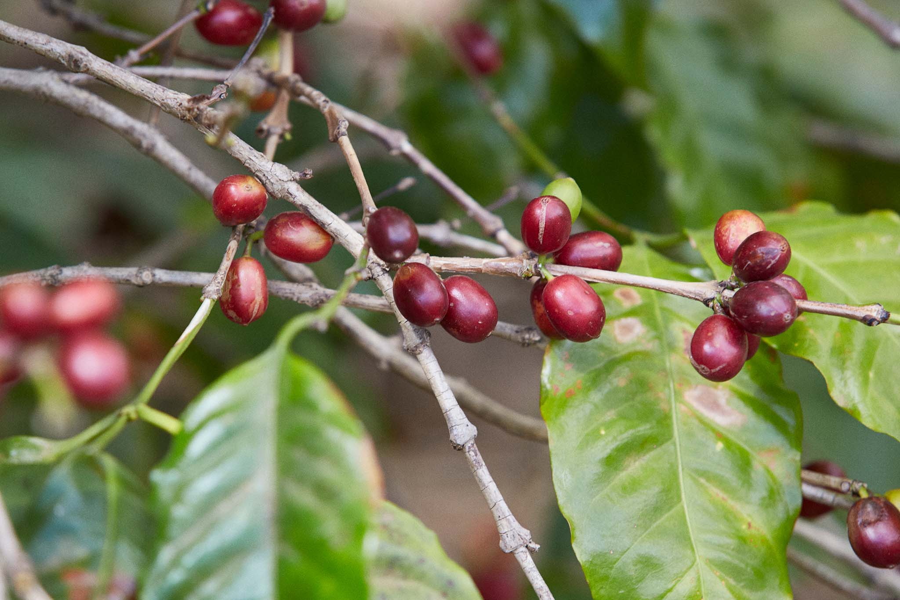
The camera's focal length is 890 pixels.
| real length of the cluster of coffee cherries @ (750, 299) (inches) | 1 |
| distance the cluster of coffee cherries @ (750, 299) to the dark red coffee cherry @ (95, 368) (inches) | 5 |
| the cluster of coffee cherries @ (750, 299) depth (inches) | 6 |
